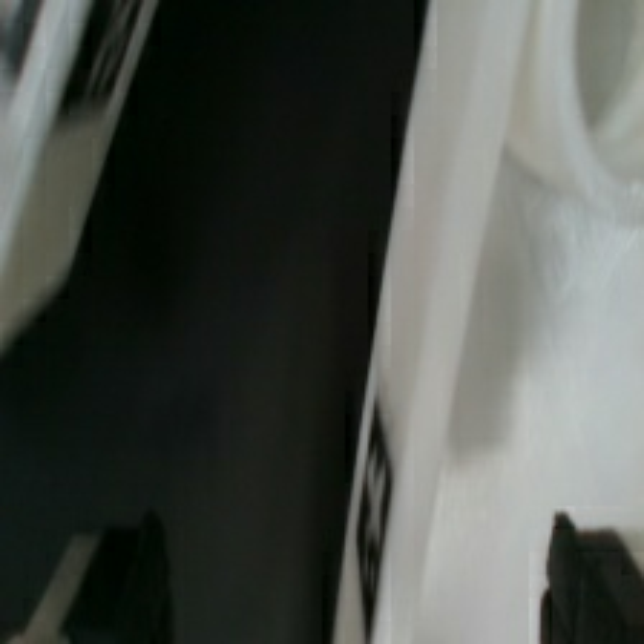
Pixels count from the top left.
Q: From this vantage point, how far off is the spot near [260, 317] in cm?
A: Maybe 9.9 cm.
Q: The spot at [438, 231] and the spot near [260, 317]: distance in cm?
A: Best guess: 3.9 cm.
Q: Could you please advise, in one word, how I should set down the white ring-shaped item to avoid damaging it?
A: Gently
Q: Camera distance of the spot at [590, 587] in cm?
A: Around 7.0 cm.
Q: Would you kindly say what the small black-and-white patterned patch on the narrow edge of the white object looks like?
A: A printed marker
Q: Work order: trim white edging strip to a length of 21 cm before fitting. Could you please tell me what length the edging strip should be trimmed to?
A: 21 cm
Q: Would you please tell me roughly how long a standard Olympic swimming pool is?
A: A standard Olympic swimming pool is 50 metres long.
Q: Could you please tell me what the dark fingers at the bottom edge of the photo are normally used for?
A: They are normally used for grasping and holding objects.
